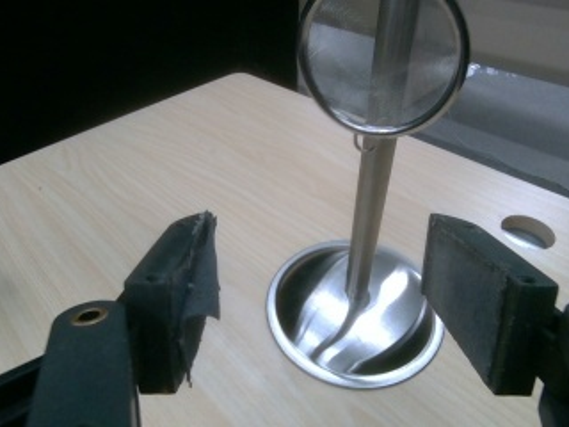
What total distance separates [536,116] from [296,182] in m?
1.918

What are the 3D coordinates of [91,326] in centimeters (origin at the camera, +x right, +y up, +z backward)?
(-3.0, -1.8, -6.1)

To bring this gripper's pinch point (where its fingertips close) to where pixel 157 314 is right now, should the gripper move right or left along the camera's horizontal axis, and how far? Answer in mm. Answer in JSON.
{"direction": "left", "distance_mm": 31}

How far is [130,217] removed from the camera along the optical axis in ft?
1.377

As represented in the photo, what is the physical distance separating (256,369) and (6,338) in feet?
0.688

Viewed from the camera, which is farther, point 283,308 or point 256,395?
point 283,308

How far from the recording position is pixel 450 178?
1.495 feet

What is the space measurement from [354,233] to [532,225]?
0.819 feet

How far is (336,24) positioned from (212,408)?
254 mm

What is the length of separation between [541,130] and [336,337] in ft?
6.362

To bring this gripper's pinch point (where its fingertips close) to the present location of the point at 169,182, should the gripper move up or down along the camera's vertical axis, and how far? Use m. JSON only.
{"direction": "up", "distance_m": 0.044}

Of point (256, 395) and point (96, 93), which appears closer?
point (256, 395)

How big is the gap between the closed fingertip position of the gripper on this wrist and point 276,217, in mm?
301

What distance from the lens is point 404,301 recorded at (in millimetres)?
325

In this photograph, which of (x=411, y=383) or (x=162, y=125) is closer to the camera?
(x=411, y=383)

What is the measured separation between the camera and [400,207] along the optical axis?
0.420 metres

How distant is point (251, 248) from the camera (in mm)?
382

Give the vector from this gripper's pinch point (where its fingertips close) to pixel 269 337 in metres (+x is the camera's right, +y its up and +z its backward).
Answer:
(-0.021, -0.092, -0.197)

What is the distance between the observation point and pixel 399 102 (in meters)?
0.191

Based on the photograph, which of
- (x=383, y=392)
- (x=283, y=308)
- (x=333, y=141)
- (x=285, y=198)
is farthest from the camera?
(x=333, y=141)

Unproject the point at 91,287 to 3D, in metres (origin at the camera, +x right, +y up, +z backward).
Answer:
(-0.176, -0.067, -0.350)

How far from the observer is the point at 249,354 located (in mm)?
298

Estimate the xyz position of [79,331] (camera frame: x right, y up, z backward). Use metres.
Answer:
(-0.032, -0.018, -0.059)

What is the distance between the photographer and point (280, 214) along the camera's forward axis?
0.417m

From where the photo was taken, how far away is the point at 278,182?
45.8cm

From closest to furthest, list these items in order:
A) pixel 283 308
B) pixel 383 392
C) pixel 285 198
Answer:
pixel 383 392, pixel 283 308, pixel 285 198

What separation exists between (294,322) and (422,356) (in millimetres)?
100
